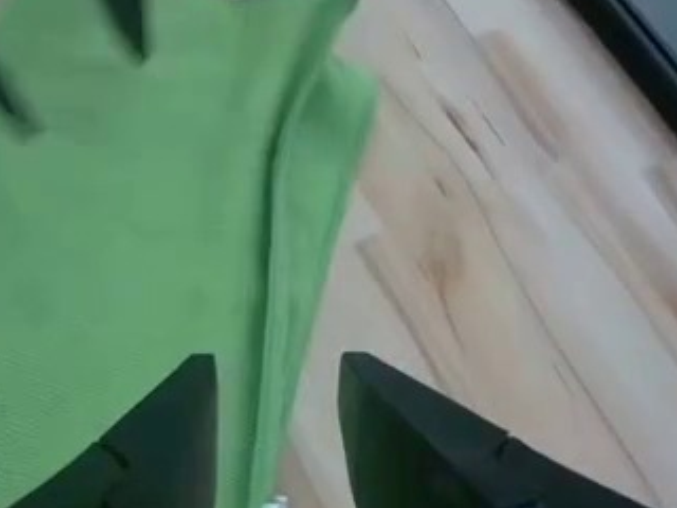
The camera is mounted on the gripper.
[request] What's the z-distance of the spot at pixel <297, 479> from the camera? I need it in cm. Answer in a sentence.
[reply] From the lens, the spot at pixel <297, 479> is about 27.3 cm away.
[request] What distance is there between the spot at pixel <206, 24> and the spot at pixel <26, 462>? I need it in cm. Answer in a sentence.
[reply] Measured point to point, the spot at pixel <206, 24> and the spot at pixel <26, 462> are 24.1 cm apart.
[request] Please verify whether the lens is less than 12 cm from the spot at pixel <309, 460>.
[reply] No
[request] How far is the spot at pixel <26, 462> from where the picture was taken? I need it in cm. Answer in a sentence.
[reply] The z-distance from the camera to the spot at pixel <26, 462> is 23.3 cm.
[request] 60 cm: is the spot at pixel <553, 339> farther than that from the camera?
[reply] No
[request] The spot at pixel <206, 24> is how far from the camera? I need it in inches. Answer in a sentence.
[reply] From the viewpoint of this photo, the spot at pixel <206, 24> is 14.2 in away.
